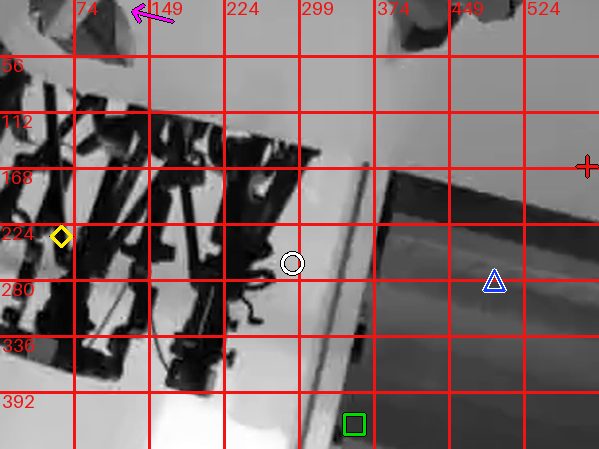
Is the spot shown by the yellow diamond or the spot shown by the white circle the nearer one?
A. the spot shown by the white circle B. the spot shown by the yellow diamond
B
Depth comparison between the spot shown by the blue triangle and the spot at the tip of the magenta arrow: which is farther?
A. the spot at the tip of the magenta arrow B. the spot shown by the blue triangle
B
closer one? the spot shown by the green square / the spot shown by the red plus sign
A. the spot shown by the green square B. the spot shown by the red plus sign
B
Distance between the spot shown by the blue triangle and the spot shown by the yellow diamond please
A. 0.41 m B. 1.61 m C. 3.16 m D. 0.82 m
D
